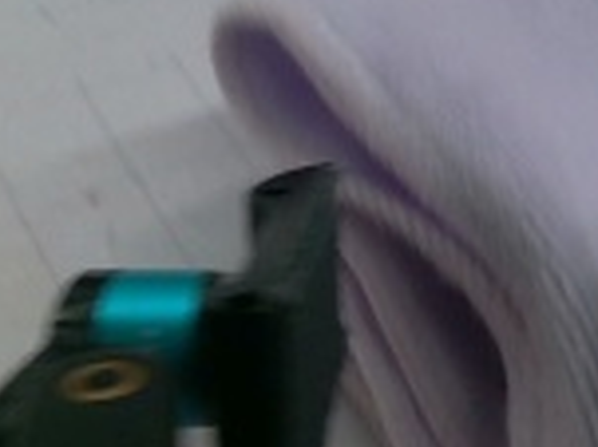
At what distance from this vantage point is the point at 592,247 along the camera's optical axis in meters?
0.10

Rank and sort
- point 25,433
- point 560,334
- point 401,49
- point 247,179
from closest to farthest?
1. point 25,433
2. point 560,334
3. point 401,49
4. point 247,179

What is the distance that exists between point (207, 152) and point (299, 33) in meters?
0.04

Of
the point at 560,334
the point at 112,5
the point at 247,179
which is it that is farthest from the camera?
the point at 112,5

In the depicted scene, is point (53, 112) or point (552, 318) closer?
point (552, 318)

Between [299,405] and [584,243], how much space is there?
0.139 feet

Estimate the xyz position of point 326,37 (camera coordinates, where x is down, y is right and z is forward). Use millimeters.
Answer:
(-27, 4, 125)

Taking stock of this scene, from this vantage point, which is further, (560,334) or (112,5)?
(112,5)

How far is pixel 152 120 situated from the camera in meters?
0.17

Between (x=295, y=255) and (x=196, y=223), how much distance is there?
0.08 meters

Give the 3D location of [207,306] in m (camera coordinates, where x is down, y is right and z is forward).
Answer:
(0.007, -0.007, 0.075)

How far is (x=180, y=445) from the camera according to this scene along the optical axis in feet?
0.21

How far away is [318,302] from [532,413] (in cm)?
3.0

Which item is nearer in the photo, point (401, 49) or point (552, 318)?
point (552, 318)

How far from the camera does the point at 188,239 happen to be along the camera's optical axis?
152mm

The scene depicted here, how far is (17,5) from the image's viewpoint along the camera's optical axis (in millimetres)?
179

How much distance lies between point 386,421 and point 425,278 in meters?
0.02

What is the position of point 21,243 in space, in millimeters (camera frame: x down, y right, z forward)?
(3, -44, 148)

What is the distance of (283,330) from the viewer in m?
0.07

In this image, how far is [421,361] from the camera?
0.376 ft

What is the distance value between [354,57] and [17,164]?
0.07 metres

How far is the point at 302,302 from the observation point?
0.249 feet

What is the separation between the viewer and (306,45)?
125 mm
